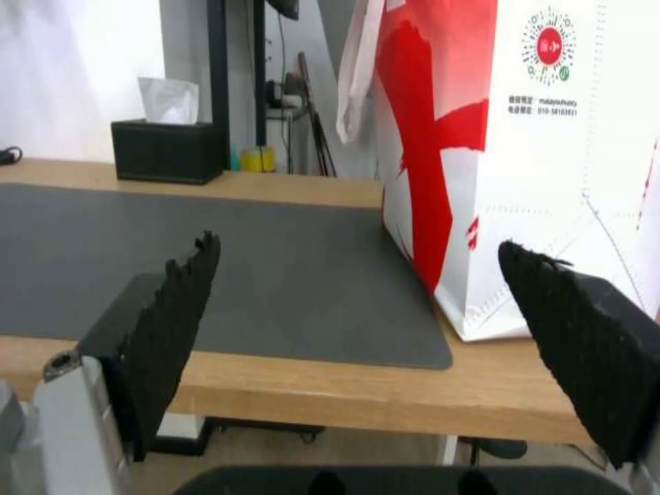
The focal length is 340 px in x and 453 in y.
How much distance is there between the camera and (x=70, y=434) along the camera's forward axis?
0.060m

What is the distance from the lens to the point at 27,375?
260mm

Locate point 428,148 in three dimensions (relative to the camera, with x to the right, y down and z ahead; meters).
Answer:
(0.086, -0.066, 0.295)

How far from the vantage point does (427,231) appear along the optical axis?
1.039ft

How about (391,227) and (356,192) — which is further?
(356,192)

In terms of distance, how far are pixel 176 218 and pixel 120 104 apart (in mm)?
497

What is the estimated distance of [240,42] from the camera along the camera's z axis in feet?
3.799

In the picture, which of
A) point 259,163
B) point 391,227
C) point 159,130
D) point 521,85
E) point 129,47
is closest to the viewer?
point 521,85

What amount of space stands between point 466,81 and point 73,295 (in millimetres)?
414

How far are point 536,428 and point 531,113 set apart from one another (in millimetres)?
175

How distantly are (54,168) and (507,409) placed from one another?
984 millimetres

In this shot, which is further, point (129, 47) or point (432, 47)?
point (129, 47)

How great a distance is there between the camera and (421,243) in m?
0.331

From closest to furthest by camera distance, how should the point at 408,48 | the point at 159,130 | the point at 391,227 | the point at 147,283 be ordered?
the point at 147,283
the point at 408,48
the point at 391,227
the point at 159,130

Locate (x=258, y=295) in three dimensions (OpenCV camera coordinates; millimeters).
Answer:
(-78, 38, 359)

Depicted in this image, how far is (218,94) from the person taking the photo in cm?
97.2

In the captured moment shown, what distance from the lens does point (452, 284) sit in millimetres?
295

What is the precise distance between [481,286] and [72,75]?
1.040 metres

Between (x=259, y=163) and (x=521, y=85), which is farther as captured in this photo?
(x=259, y=163)

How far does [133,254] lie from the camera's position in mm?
435

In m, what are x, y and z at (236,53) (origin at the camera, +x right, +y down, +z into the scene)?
(-0.319, -0.488, 1.117)

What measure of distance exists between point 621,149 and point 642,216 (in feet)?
0.162

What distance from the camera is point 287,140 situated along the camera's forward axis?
2122 mm
